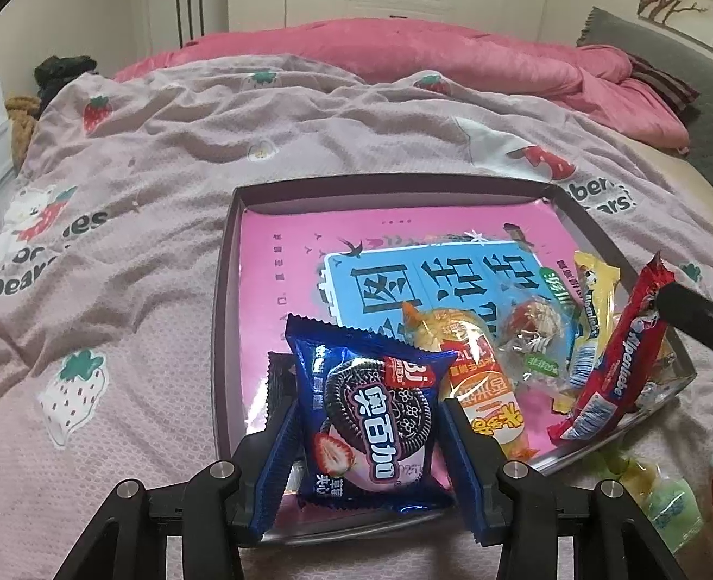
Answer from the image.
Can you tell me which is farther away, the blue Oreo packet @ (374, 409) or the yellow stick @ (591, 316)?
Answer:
That's the yellow stick.
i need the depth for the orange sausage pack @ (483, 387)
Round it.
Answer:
That's 14 centimetres.
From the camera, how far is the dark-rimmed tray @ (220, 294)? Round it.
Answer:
The camera is 17 centimetres from the dark-rimmed tray @ (220, 294).
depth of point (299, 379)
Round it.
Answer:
Somewhere near 11 centimetres.
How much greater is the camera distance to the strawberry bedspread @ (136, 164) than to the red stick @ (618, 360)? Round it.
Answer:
The strawberry bedspread @ (136, 164) sits 15 centimetres further back.
